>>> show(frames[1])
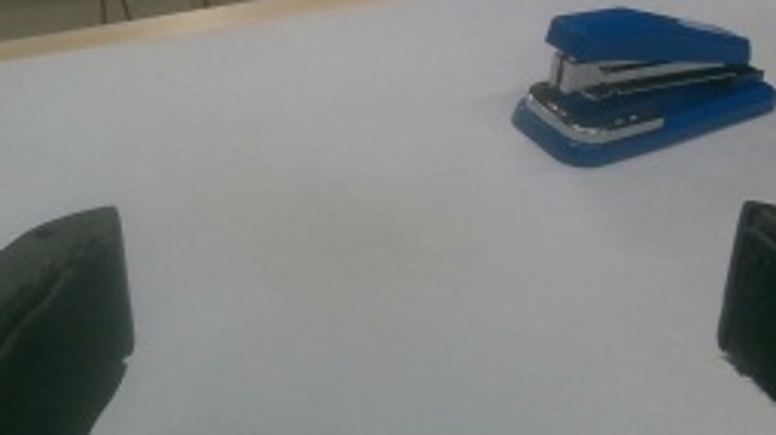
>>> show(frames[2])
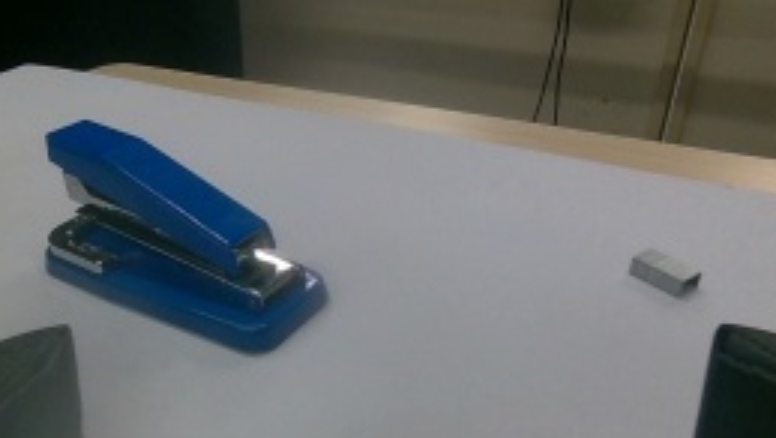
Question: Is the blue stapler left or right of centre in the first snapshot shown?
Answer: right

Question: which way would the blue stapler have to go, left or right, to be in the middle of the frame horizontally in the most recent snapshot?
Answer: right

